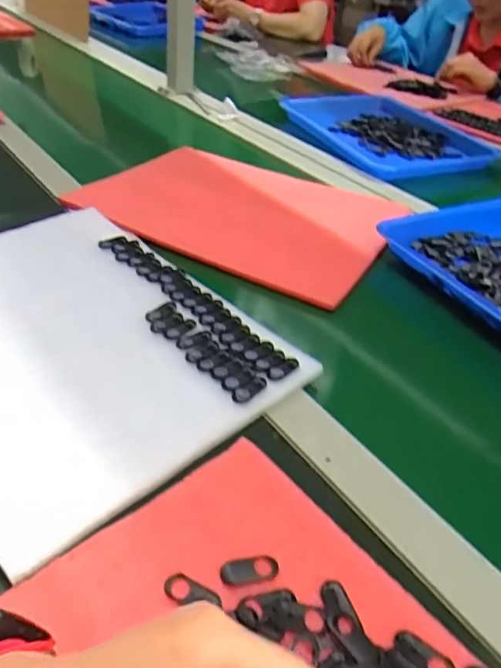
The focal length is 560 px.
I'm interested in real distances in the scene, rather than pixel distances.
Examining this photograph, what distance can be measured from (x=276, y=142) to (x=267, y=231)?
328 millimetres

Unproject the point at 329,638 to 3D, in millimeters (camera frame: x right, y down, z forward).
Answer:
(40, 154, 291)

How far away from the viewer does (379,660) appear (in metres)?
0.28

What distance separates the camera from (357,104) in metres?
1.11

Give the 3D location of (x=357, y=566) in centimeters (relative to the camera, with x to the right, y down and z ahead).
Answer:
(6.0, 13.0, 32.0)

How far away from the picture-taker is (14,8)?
170.5cm

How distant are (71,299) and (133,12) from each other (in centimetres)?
159.1

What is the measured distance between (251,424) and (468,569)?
16.5 centimetres

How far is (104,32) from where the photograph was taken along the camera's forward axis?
1.62m

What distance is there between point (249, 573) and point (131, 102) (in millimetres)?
1153

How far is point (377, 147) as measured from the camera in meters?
0.93

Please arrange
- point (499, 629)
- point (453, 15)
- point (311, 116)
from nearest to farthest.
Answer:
point (499, 629), point (311, 116), point (453, 15)

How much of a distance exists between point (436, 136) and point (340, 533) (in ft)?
2.82

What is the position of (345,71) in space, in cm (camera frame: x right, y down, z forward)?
(23.5, -64.8, 135.1)

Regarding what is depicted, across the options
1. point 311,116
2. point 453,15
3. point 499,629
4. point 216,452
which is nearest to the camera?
point 499,629

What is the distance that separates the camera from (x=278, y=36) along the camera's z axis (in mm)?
1683

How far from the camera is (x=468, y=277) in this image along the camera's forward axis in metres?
0.59

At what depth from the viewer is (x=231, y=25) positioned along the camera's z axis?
1.61 meters

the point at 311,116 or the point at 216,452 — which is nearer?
the point at 216,452

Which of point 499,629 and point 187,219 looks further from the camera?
point 187,219

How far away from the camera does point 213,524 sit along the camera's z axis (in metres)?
0.34

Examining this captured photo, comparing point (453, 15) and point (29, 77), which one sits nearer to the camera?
point (453, 15)

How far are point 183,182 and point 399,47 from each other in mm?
1014
